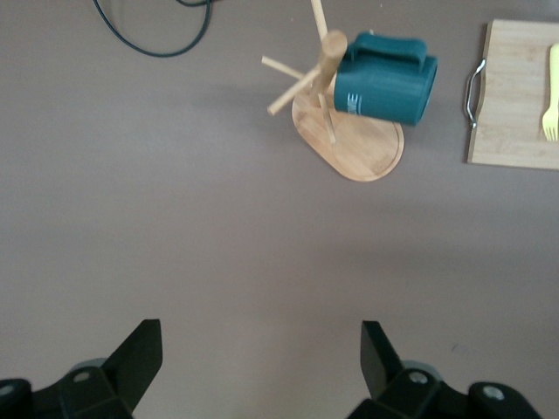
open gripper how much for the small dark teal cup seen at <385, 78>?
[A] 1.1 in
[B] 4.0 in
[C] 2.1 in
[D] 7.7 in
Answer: [B]
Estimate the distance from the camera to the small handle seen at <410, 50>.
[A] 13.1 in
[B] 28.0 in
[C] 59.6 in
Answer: [A]
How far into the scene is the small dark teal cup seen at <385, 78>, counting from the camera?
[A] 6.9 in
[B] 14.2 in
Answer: [B]
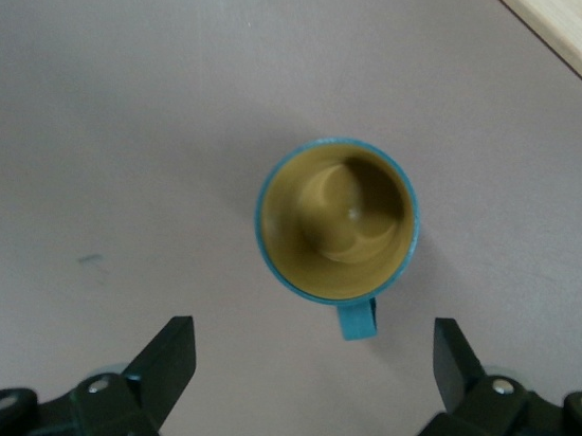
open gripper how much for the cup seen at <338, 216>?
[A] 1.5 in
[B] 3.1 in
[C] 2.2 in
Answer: [B]
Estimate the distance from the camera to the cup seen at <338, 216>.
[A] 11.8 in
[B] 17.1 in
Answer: [A]
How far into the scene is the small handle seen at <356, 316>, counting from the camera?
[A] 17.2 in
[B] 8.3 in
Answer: [B]
